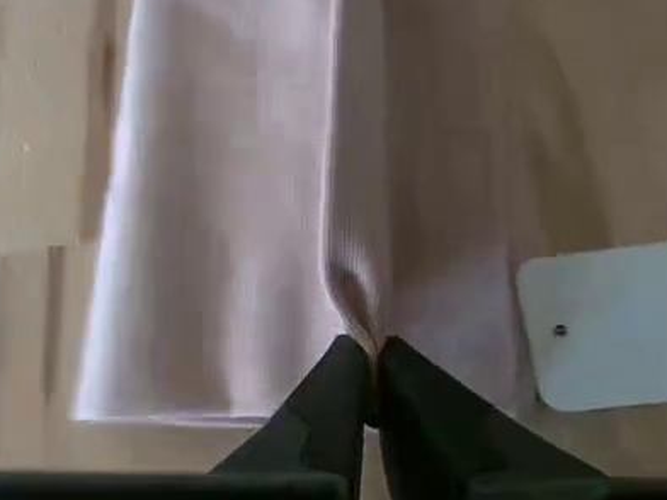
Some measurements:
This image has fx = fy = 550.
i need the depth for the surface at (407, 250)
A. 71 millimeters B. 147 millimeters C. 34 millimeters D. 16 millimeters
B
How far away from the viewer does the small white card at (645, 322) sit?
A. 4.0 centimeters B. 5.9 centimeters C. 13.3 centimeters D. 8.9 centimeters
C
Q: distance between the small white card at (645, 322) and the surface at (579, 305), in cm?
1.5 centimeters
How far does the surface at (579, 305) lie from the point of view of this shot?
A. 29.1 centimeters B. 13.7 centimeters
B
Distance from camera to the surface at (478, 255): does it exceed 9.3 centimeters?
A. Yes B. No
A
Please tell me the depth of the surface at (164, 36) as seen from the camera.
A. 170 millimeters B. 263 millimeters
A
